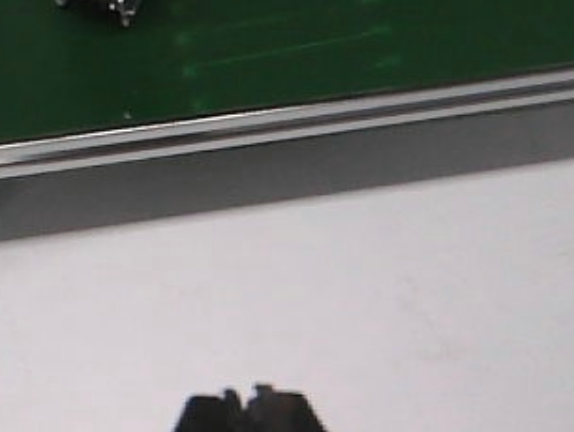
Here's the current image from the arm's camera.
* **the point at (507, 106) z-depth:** 0.360 metres
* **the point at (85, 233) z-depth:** 0.378 metres
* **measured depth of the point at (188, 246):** 0.379 metres
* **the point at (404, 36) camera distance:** 0.351 metres
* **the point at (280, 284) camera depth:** 0.375 metres
